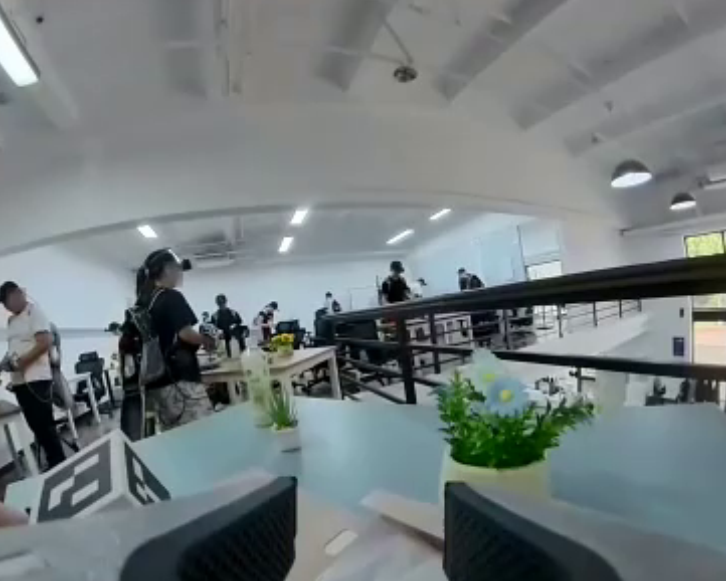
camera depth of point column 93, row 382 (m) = 3.76
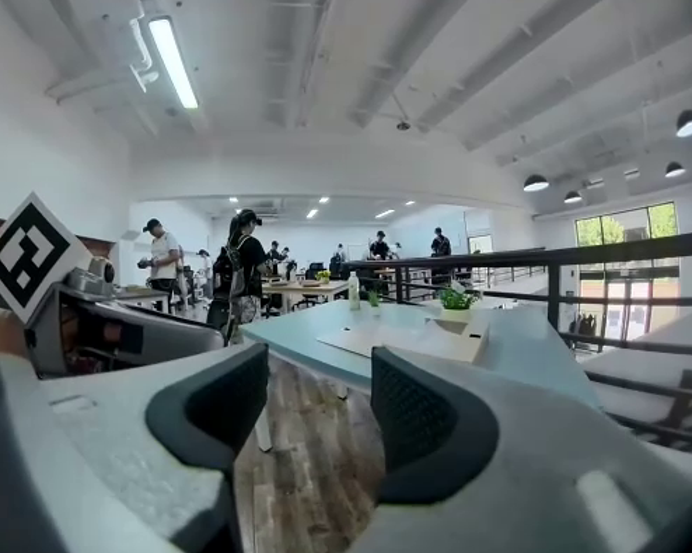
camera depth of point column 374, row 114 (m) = 2.42
